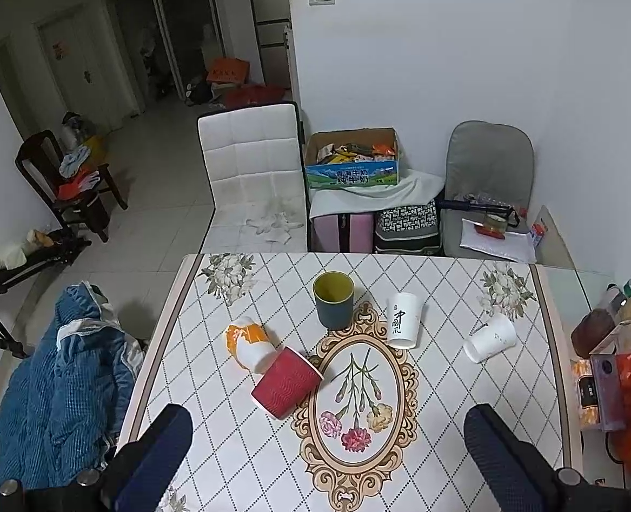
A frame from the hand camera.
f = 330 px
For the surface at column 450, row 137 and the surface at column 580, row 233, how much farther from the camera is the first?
38.9 cm.
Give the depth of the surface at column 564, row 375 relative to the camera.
50.7 cm.
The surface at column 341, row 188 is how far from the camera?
126.1 cm.
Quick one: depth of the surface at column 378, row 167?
117.2 cm.
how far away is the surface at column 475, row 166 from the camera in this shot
124.8 cm.
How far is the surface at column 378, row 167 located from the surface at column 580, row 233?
76.1 cm.
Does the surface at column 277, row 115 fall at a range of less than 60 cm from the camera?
No.
